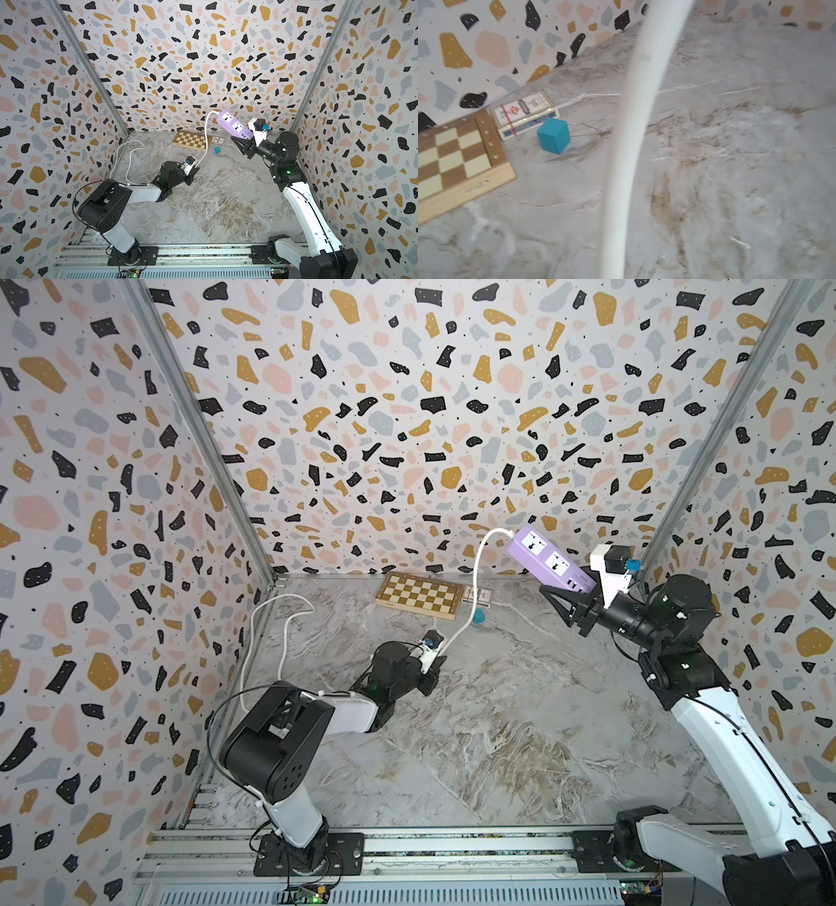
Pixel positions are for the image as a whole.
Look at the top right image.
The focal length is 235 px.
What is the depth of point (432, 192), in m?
0.24
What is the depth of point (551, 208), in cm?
24.8
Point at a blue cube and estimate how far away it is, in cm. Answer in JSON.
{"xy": [553, 136], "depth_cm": 28.2}
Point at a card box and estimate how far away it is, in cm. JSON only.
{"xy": [524, 114], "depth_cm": 33.1}
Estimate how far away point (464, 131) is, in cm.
29.8
